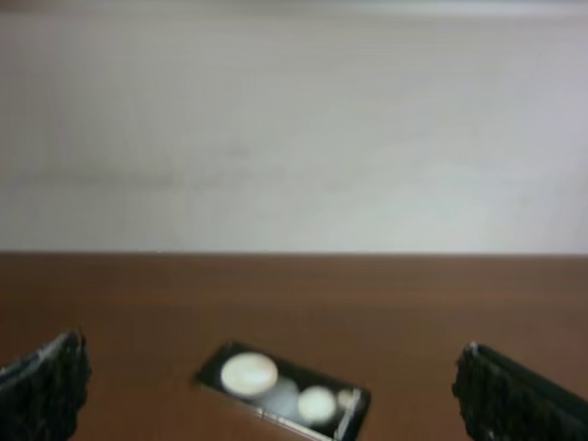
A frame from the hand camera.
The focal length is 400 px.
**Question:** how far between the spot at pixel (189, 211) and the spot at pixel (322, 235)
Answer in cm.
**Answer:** They're about 21.8 centimeters apart.

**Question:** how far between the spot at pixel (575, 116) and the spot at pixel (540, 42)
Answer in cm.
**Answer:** They're about 12.6 centimeters apart.

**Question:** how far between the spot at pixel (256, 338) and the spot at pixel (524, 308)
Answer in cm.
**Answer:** They're about 35.6 centimeters apart.

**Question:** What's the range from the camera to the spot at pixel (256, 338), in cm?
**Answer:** The depth is 45.9 centimeters.

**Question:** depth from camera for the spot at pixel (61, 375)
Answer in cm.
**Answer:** About 8.2 centimeters from the camera.

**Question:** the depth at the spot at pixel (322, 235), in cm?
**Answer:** Roughly 65.3 centimeters from the viewpoint.

